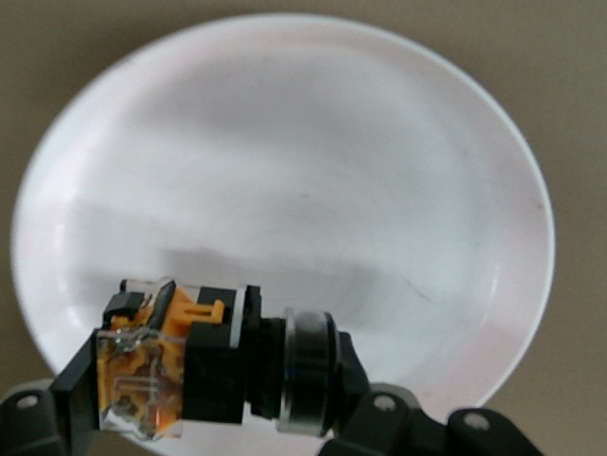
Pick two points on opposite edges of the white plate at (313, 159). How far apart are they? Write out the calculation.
True span ≈ 17.0 cm
Opposite edges: (27, 173), (553, 238)
Span in pixels = √((553 − 27)² + (238 − 173)²) = 530 px
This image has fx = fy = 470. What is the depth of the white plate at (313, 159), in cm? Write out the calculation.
Depth = focal length × true span / span in pixels = 470 × 17.0 / 530 = 15.1 cm
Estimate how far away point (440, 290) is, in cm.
18.0
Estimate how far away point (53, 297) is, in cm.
17.3
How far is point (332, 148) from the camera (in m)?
0.162
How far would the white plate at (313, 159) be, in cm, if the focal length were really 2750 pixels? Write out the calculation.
Depth = focal length × true span / span in pixels = 2750 × 17.0 / 530 = 88.2 cm
